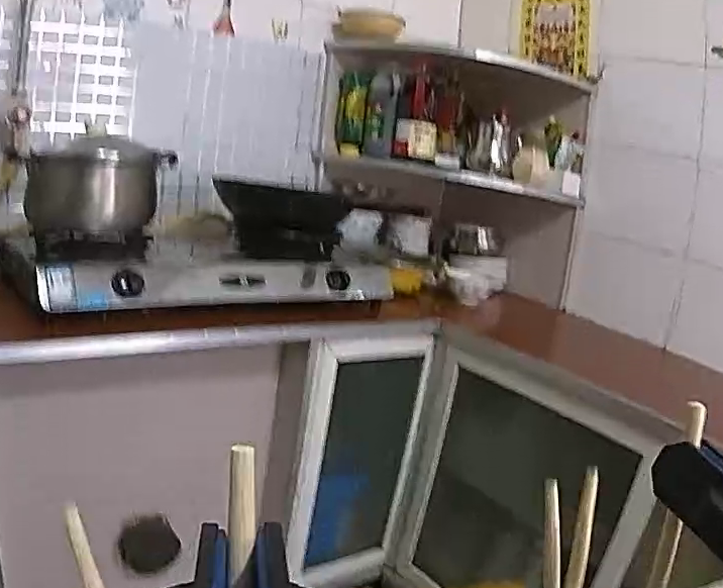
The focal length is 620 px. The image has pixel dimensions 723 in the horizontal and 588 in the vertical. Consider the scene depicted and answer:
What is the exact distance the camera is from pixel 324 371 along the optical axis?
3.747ft

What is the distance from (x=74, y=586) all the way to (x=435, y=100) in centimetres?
149.0

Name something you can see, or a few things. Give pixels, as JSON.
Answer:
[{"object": "pale wooden chopstick", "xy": [240, 515]}]

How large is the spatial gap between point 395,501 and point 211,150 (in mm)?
973

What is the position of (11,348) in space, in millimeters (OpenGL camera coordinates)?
(-477, -64, -759)

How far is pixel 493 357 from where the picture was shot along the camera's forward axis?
1.207 m

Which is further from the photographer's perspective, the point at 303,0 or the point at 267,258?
the point at 303,0

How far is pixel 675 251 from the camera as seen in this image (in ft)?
4.813

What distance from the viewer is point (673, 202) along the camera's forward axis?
57.85 inches

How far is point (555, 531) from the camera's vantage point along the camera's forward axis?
0.202m

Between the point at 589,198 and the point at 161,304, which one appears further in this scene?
the point at 589,198

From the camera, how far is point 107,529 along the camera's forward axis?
100.0 centimetres

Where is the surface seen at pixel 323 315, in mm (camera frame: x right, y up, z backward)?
(-70, -40, -1164)

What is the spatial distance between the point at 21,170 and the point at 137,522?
31.62 inches

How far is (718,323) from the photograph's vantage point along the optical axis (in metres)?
1.377

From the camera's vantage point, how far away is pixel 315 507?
1249mm

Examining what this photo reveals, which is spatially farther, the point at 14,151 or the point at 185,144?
the point at 185,144

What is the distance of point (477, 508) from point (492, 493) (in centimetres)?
5.9
